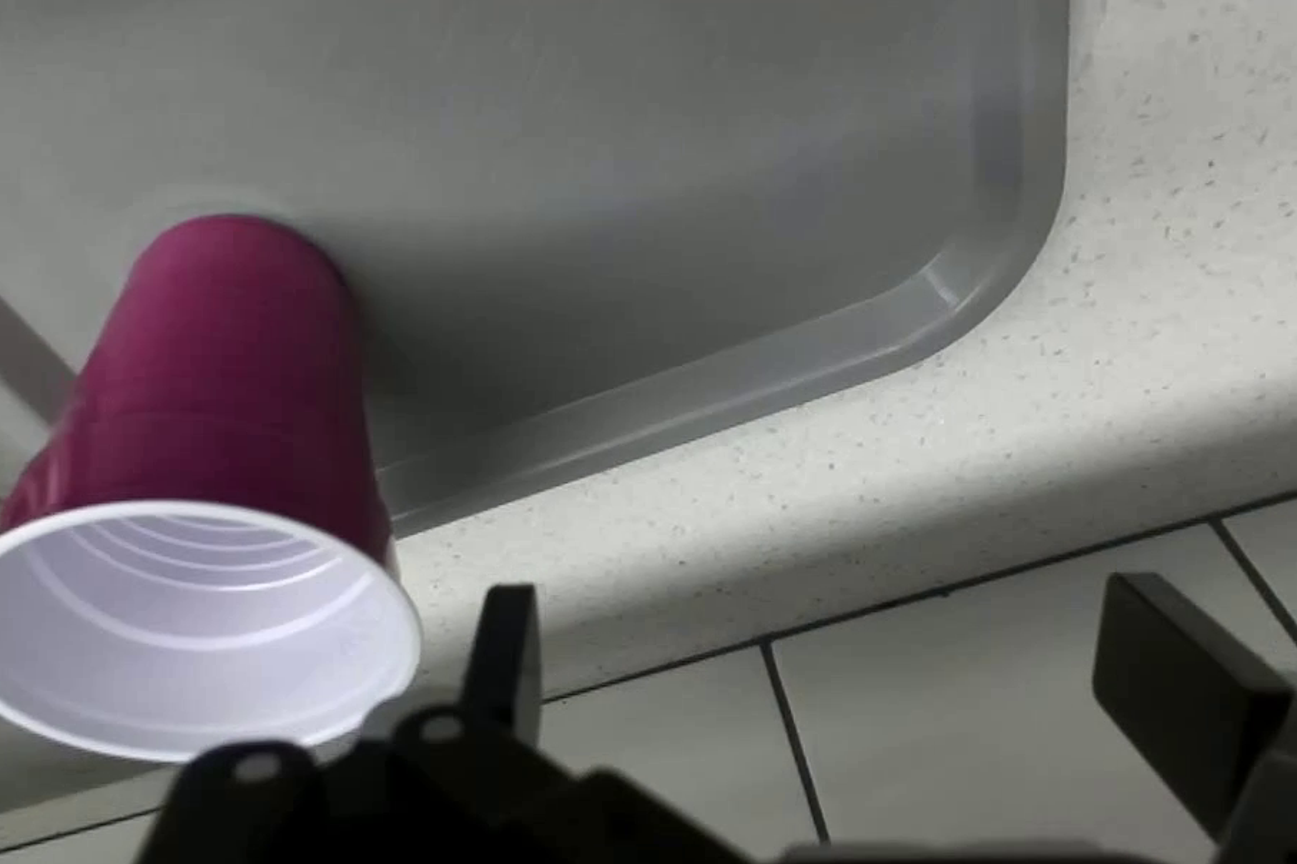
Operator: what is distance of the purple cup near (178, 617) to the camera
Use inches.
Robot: 10.2 in
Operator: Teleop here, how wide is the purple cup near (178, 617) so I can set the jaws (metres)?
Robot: 0.087 m
